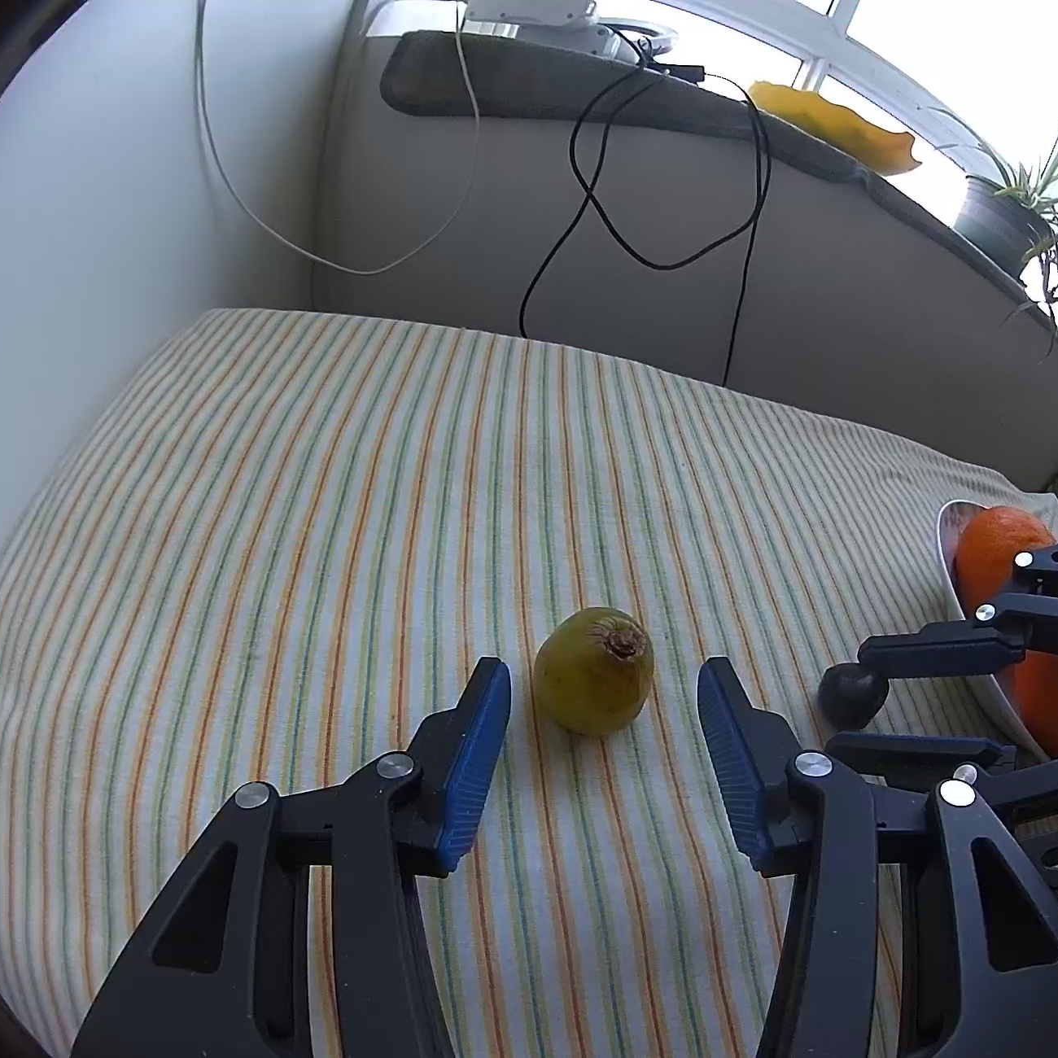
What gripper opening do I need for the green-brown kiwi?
The green-brown kiwi is approximately 0.029 metres in width.
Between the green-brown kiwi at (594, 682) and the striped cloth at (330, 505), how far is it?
The estimated distance from the green-brown kiwi to the striped cloth is 0.105 metres.
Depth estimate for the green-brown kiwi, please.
The camera sees the green-brown kiwi at a depth of 0.116 metres.
